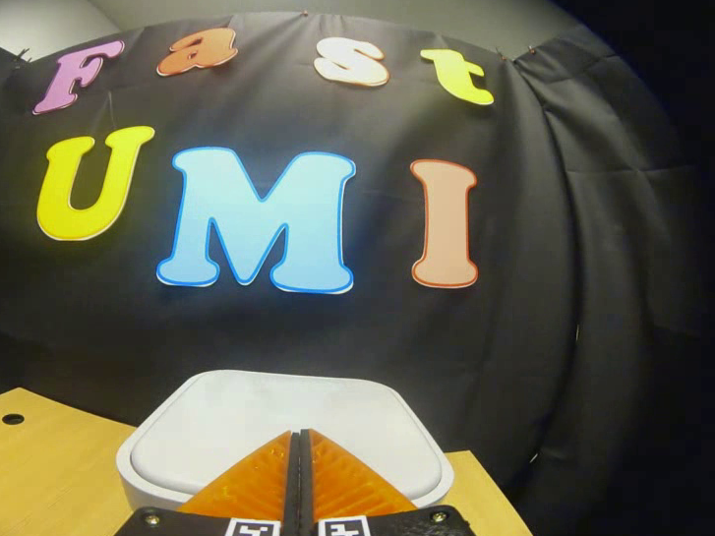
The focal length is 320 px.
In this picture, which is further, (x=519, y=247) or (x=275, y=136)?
(x=519, y=247)

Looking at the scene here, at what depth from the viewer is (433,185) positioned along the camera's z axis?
0.614m

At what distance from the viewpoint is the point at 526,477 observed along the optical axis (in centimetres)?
60.2

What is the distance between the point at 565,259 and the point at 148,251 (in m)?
0.930

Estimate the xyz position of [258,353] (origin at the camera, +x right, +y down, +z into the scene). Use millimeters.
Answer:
(-175, 173, 519)

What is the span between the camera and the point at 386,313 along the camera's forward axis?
0.575m

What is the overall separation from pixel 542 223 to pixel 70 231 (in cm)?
105.6

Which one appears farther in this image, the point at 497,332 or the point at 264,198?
the point at 497,332

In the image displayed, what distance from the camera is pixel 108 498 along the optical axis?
0.690 ft

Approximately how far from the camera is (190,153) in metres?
0.511

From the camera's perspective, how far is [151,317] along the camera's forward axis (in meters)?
0.477

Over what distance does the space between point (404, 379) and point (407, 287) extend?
20.4 cm

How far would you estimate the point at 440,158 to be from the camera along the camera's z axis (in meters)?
0.624

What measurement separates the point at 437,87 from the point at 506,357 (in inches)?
29.13

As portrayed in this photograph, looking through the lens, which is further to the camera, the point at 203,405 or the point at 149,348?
the point at 149,348

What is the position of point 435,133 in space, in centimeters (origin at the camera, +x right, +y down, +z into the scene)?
(18.4, -33.9, 62.7)

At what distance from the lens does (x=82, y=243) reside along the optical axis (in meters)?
0.448
